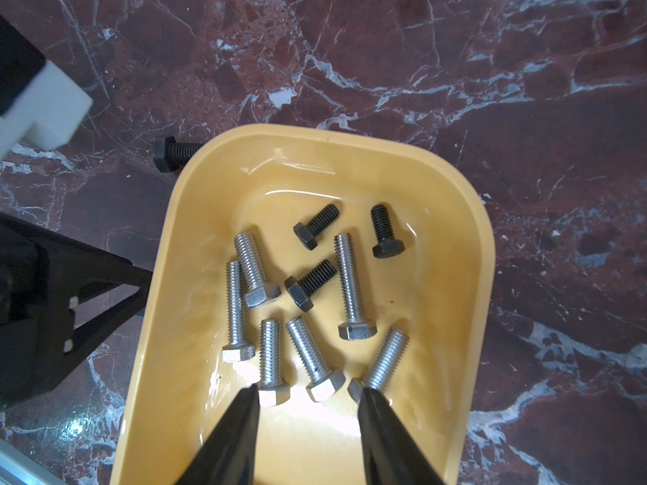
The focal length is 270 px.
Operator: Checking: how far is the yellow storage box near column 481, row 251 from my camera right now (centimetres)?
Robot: 12.7 cm, roughly.
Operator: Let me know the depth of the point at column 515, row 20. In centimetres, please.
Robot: 19.7 cm or so.
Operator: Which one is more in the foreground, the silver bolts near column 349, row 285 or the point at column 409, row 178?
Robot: I'd say the point at column 409, row 178.
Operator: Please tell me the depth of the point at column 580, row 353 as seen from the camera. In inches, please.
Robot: Somewhere near 7.2 in.
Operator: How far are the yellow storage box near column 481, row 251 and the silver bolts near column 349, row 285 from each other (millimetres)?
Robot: Just about 81 mm.
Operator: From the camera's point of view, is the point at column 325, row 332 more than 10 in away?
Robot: No
